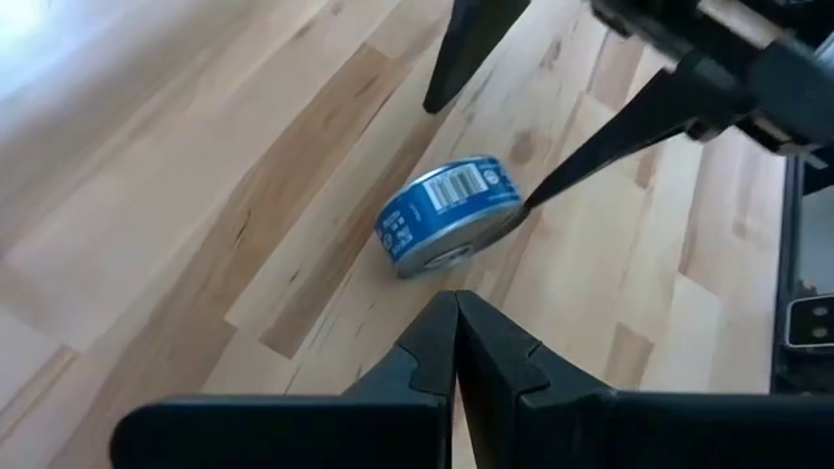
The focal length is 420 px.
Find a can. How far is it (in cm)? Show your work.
Location: (447, 218)
Edges: (383, 247), (508, 177)
Size in pixels = √((508 − 383)² + (247 − 177)²) = 143 px
Real size ≈ 7.5 cm
Distance from the camera = focal length × real size ÷ size in pixels = 420 × 7.5 ÷ 143 = 22.0 cm
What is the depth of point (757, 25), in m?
0.518
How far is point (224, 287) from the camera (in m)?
0.239
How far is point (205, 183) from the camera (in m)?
0.258
